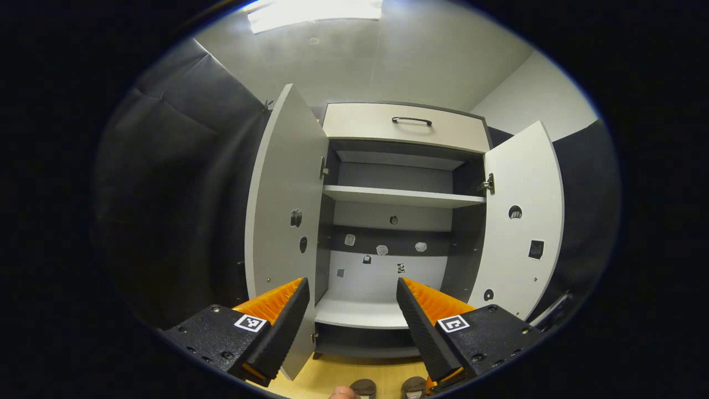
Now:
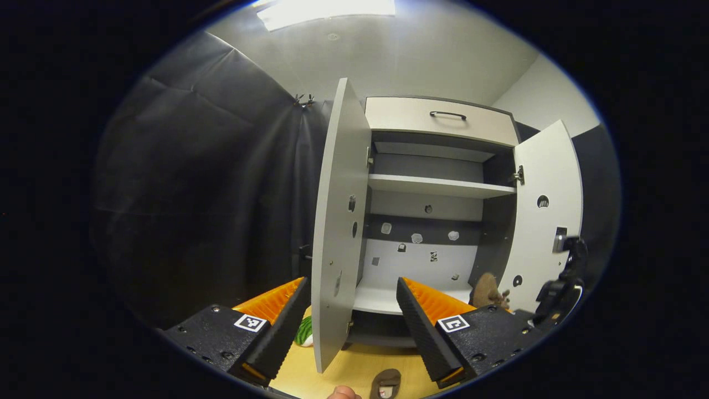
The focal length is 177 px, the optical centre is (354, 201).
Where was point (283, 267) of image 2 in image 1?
hidden
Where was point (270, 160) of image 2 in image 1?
[234, 169]
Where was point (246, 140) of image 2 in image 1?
[211, 148]
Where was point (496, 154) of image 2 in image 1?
[465, 161]
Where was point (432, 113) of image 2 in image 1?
[394, 119]
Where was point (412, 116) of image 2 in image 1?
[374, 122]
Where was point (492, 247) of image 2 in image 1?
[462, 259]
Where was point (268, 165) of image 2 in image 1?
[232, 174]
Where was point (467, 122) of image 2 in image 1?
[432, 128]
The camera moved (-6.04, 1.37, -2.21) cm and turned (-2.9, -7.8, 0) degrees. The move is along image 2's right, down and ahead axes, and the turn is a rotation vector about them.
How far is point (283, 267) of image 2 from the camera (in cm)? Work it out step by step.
Same point in image 1: hidden, so can't triangulate
Estimated depth ≈ 73.7 cm
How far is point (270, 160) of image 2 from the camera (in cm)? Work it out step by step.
Same point in image 1: (234, 169)
Lens distortion: too large to triangulate
Estimated depth ≈ 75.6 cm
